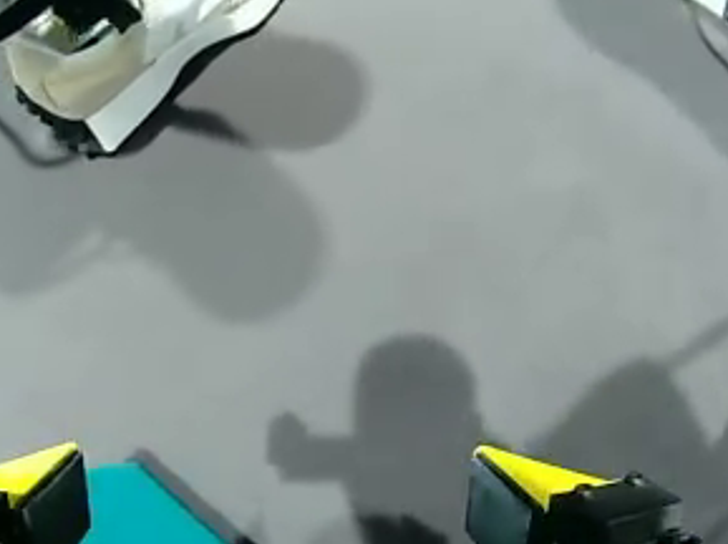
Operator: please estimate depth for point (298, 139)
Measure in centimeters. Just the number.
Robot: 37.1
Operator: Range to point (396, 540), in centimeters? Just the number.
Robot: 29.4
Operator: What is the Euclidean distance between point (459, 426) and point (298, 139), in centimeters? Just the number.
Robot: 22.3
Operator: How far is point (233, 298) from point (510, 46), in centimeters? Just the number.
Robot: 28.8
Operator: What's the z-distance of point (54, 542) from the camera, in centimeters? Just the number.
Robot: 8.1
Operator: Give the depth of point (233, 298) relative to the camera. Measure in centimeters. Just the number.
Robot: 33.9
